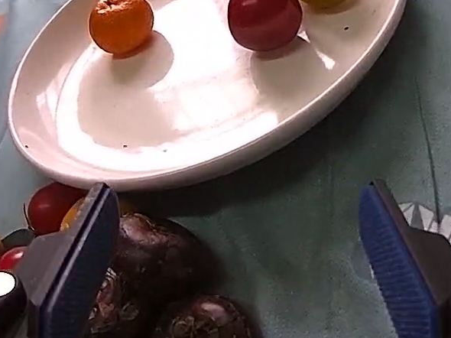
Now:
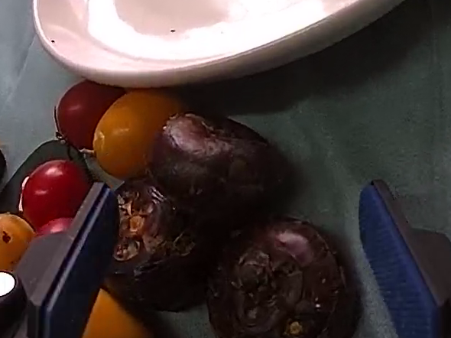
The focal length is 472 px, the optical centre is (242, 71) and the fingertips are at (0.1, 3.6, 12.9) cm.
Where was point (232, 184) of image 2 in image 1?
[168, 266]
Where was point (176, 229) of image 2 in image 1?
[125, 299]
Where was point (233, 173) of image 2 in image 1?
[168, 258]
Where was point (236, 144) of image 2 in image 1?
[172, 237]
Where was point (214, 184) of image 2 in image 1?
[154, 265]
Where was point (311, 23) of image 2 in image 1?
[236, 147]
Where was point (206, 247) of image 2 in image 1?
[147, 316]
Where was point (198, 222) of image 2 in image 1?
[141, 295]
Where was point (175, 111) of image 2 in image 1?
[126, 210]
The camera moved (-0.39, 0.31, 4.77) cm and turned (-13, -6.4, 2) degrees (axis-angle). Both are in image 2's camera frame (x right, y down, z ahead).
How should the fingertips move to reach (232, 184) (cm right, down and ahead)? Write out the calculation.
In image 1: (168, 266)
Lens distortion: too large to triangulate
Depth ≈ 12.3 cm
Right of the camera = (x - centre x) × depth / focal length = (232 - 242) × 12.3 / 472 = -0.3 cm
Down from the camera = (y - centre y) × depth / focal length = (184 - 71) × 12.3 / 472 = 2.9 cm
Offset = (right, down, depth) - fingertips = (-0.3, 2.9, 12.3) - (0.1, 3.6, 12.9) = (-0.4, -0.7, -0.6) cm
Is that point where the fingertips would close? yes
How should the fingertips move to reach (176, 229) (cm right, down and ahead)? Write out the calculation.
In image 1: (125, 299)
Lens distortion: too large to triangulate
Depth ≈ 13.3 cm
Right of the camera ≈ -1.9 cm
Down from the camera ≈ 4.7 cm
Offset = (right, down, depth) - fingertips = (-1.9, 4.7, 13.3) - (0.1, 3.6, 12.9) = (-2.0, 1.1, 0.4) cm
Is that point where the fingertips would close? maybe
